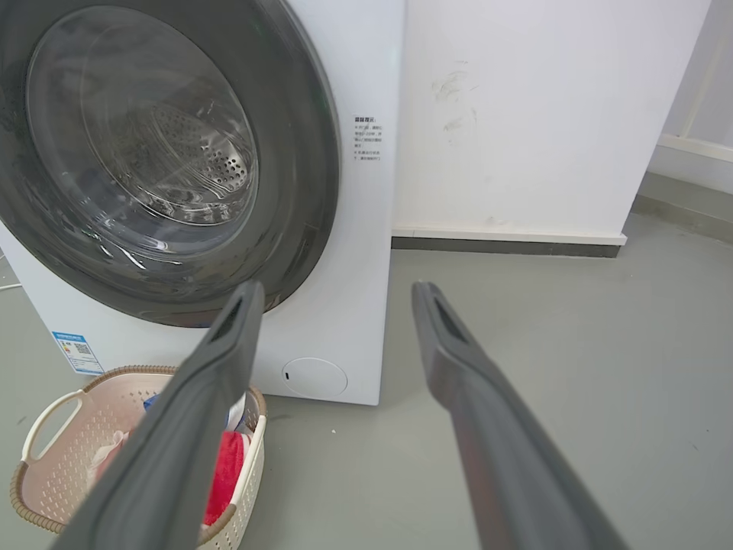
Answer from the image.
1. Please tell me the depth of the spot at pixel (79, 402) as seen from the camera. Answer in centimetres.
It's about 52.5 cm away.
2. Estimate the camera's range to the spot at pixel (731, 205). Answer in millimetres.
1379 mm from the camera.
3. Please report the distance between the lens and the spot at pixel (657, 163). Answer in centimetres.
Its depth is about 150.6 cm.
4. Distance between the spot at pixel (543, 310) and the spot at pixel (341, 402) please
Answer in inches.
Close to 22.4 in.
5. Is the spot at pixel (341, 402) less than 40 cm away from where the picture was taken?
No.
